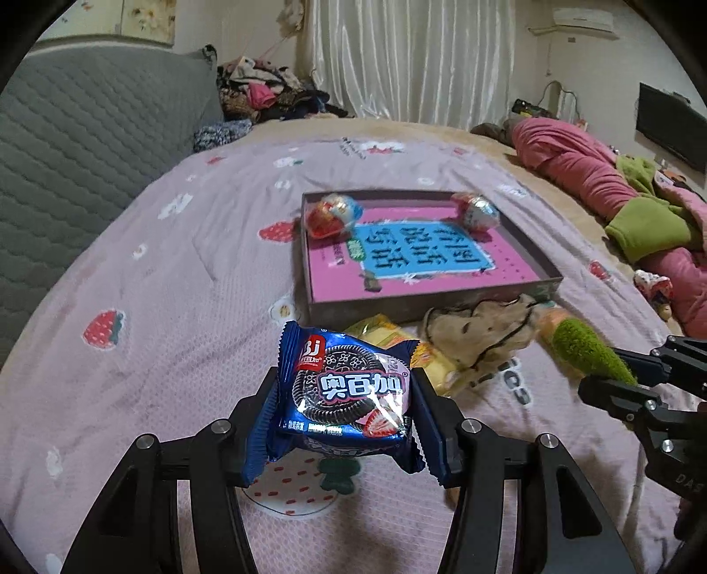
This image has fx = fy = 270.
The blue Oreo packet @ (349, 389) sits 10.4 cm from the camera.
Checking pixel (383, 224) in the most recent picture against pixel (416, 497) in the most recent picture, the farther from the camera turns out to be pixel (383, 224) in the most recent picture.
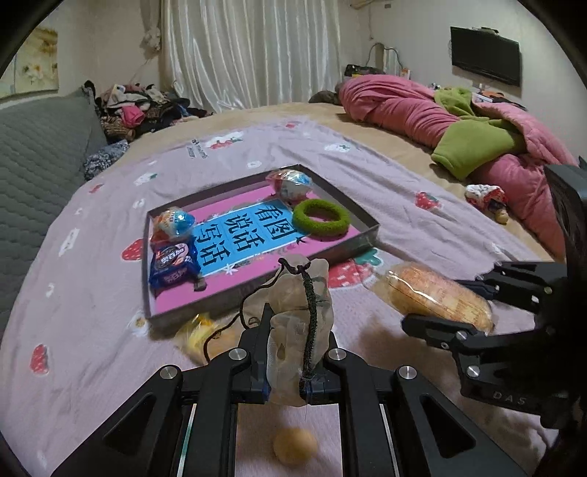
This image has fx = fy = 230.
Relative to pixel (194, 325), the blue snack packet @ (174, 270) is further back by 4.7 cm.
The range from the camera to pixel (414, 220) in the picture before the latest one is 38.1 cm.
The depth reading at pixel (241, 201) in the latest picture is 38.7 cm.
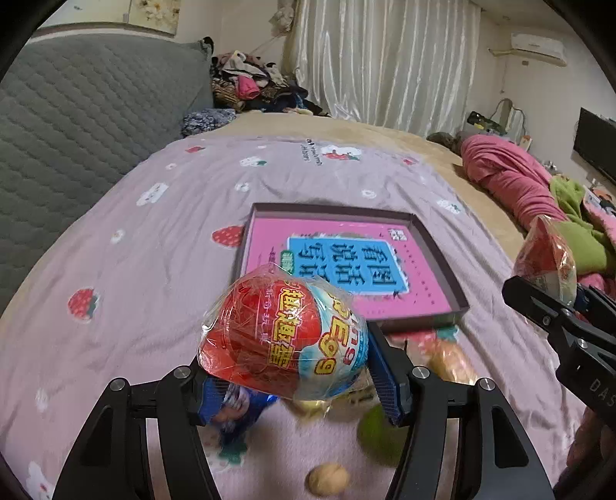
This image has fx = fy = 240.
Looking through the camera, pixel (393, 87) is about 190.3 cm away.
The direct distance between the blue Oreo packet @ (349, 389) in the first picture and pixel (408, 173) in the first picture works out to 52.1 cm.
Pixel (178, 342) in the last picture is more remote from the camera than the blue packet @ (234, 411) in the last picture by 5.9 cm.
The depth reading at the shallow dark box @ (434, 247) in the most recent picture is 35.7 cm.
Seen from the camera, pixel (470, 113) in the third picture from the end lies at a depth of 215.3 cm.
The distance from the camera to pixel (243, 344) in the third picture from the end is 21.4 cm.
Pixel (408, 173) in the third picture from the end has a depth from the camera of 51.1 cm.
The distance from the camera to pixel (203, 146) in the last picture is 66.1 cm.
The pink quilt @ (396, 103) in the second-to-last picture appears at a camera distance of 65.1 cm.
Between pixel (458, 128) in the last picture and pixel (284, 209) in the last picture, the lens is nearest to pixel (284, 209) in the last picture.
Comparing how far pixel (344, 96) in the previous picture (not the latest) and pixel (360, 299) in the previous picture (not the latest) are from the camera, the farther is pixel (344, 96) in the previous picture (not the latest).
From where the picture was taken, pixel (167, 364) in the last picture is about 20.0 cm away.
